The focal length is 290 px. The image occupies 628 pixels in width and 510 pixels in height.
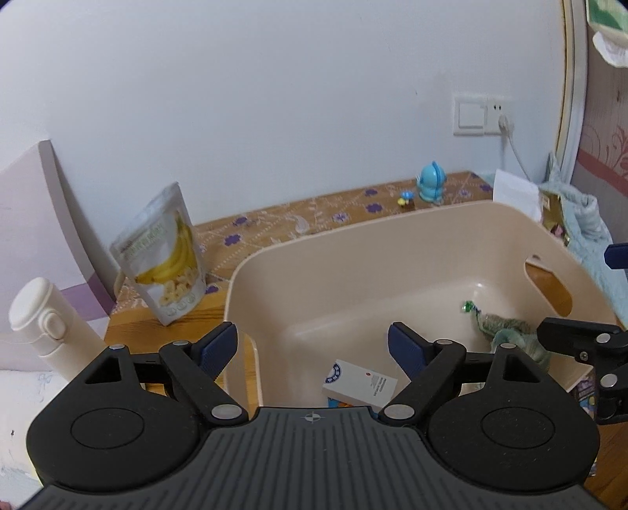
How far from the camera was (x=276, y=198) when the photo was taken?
1.789ft

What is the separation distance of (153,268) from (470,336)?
0.37 m

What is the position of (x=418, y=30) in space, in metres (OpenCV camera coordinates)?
(0.187, -0.401, 0.377)

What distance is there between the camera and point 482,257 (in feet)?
1.00

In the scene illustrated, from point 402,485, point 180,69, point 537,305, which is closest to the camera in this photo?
point 402,485

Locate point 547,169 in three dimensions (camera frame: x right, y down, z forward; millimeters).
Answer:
(669, -250, 607)

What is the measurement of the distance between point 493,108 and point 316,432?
681 mm

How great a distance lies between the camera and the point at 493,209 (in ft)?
0.88

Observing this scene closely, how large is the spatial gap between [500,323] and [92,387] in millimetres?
329

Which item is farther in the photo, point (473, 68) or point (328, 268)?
point (473, 68)

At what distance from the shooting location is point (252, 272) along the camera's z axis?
0.26m

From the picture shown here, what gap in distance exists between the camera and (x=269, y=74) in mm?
402

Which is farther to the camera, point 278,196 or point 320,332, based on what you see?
point 278,196

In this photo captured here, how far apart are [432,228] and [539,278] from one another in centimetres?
21.2

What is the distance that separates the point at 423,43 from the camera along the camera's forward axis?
1.295 feet

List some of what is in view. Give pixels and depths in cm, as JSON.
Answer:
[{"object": "white box", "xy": [359, 383], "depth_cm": 22.9}, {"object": "counter", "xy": [314, 214], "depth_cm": 51.0}]

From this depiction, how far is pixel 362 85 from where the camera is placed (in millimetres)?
437

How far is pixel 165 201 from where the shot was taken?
31.6 cm
